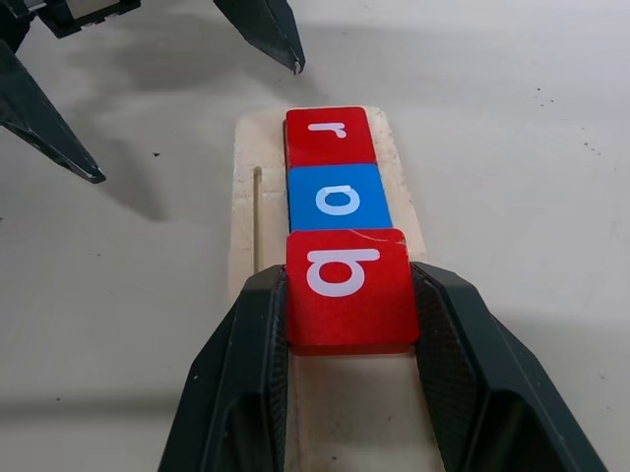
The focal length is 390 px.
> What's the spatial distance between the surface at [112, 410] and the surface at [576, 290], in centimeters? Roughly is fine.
14 cm
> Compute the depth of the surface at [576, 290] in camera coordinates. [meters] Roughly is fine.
0.12 m
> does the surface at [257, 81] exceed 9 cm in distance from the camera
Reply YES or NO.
YES
